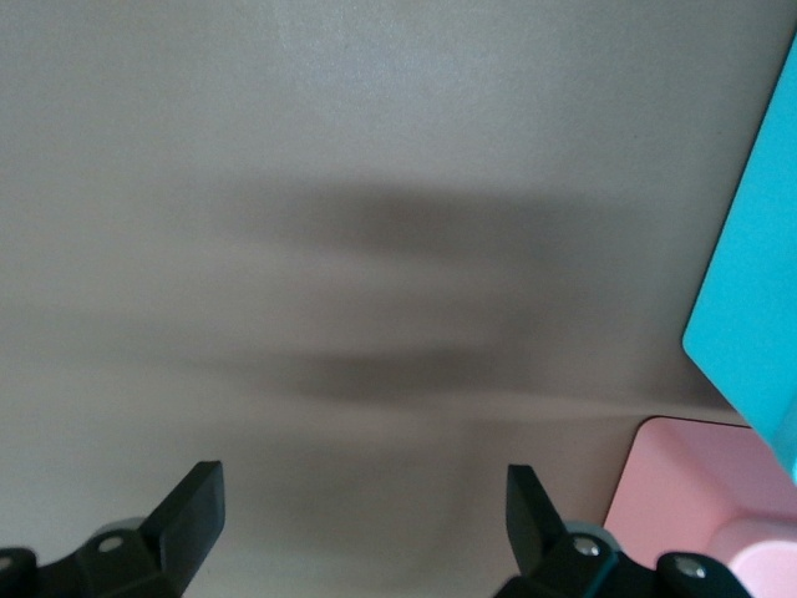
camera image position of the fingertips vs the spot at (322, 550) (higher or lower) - higher
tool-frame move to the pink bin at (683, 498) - 15 cm right, 4 cm down and 6 cm forward
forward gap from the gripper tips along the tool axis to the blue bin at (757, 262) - 5 cm
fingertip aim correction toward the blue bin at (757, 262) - 17 cm right and 7 cm up
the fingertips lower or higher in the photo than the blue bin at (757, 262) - lower
